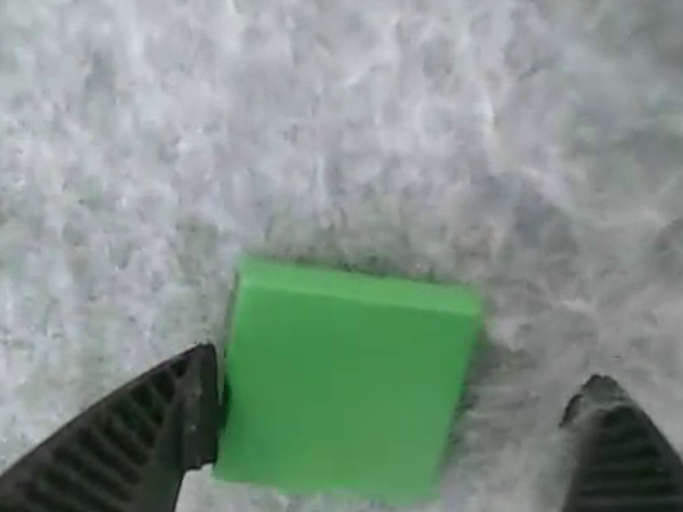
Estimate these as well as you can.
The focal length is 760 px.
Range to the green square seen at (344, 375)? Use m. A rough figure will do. It's about 0.11 m away.
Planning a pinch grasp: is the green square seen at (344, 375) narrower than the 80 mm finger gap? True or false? true
